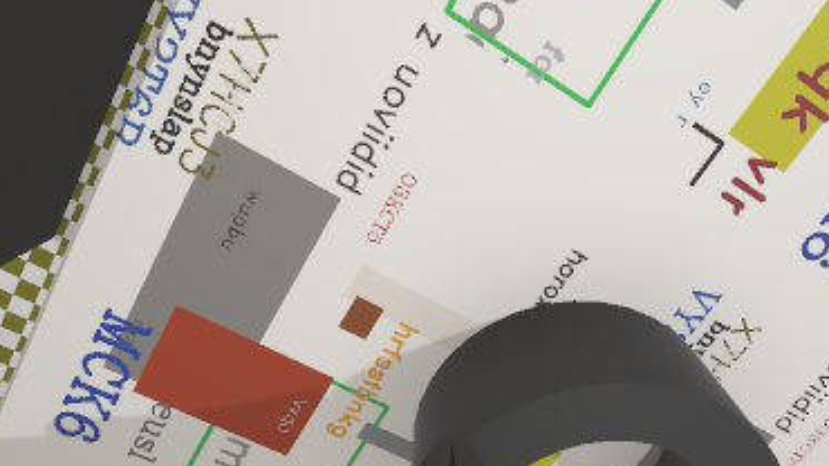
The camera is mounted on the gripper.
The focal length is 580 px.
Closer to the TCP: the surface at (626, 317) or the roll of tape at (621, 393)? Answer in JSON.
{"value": "roll of tape at (621, 393)"}
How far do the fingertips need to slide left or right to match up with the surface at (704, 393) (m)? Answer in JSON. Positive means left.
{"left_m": -0.067}
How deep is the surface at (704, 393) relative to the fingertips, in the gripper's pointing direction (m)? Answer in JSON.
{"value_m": 0.007}
